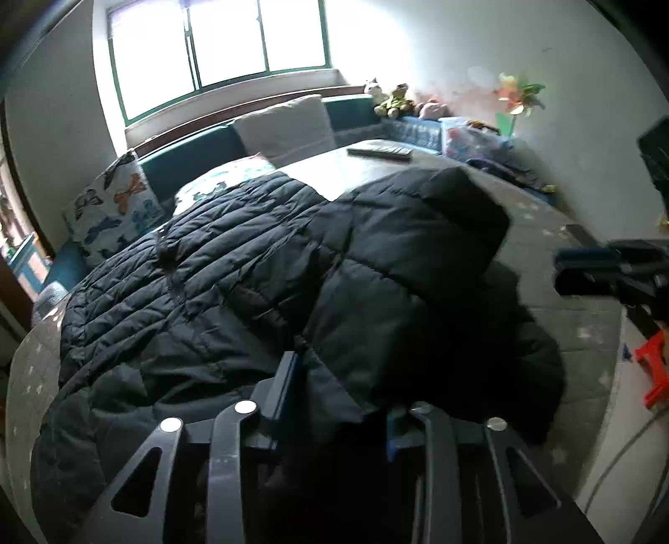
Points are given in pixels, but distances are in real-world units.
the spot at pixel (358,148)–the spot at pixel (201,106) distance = 215.7 centimetres.
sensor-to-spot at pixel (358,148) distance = 50.3 centimetres.
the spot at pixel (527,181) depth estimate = 101.4 centimetres.
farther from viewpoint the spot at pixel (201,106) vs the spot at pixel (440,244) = The spot at pixel (201,106).
